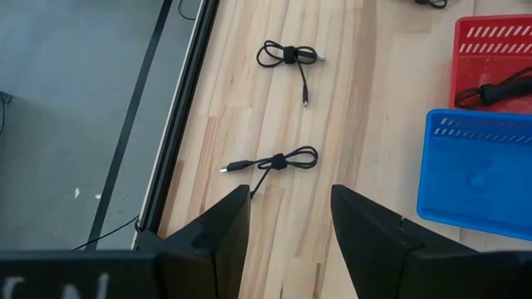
Please check if the fingers are aligned to the tied knot at (279, 163) within 3.9 centimetres.
Nope
Horizontal and vertical move so the jaws point at the red basket at (492, 54) (cm)? A rough figure will do. Don't use digits.
Right by twenty-six centimetres, up by six centimetres
Distance, please: fingertips to the blue basket at (475, 182). Give it in cm. A rough figure will do. Don't use digits.
Twenty-nine centimetres
How far does the TCP still need to travel forward to reach the level of the tied knot at (279, 163) (cm)? A rough figure will do. Don't use digits.
Twenty-four centimetres
Is the red basket at (492, 54) still farther away than 32 centimetres along the line the tool tip is pointing?
Nope
